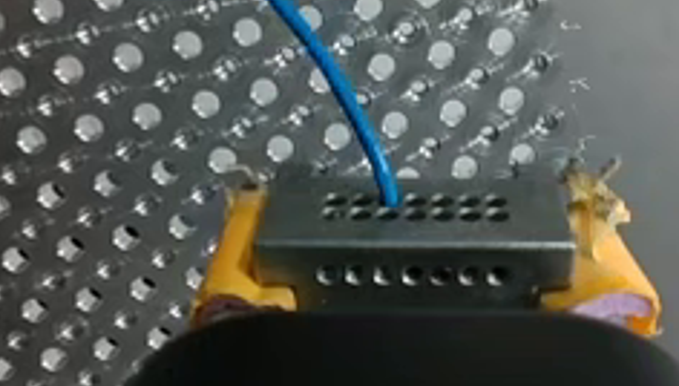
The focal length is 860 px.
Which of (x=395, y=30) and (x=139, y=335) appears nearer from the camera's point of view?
(x=395, y=30)

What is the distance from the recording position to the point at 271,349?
85 mm

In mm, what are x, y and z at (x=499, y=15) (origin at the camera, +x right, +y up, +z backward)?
(52, 58, -277)

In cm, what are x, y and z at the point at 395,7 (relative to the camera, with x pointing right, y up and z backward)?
(1.8, 6.1, -27.9)

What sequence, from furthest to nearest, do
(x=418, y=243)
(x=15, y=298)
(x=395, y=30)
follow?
1. (x=15, y=298)
2. (x=395, y=30)
3. (x=418, y=243)

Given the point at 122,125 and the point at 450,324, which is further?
the point at 122,125

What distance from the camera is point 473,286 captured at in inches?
4.69

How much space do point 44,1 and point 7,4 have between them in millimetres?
13

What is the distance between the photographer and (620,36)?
0.276 m

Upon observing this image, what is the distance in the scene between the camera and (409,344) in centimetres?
8.4

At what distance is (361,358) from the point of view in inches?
3.28

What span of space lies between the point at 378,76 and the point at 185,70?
0.210ft

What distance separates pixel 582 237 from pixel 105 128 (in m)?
0.212

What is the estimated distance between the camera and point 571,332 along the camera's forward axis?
0.277 feet

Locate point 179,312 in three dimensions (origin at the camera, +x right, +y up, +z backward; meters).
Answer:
(-0.058, -0.043, -0.322)

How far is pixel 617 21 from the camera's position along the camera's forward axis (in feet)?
0.902

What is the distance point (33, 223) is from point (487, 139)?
16.2 cm

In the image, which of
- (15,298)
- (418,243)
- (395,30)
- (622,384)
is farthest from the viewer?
(15,298)

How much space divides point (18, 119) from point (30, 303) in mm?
70

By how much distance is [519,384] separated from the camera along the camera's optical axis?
7.9 centimetres

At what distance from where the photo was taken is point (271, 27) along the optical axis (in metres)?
0.284

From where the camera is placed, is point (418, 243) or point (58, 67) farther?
point (58, 67)
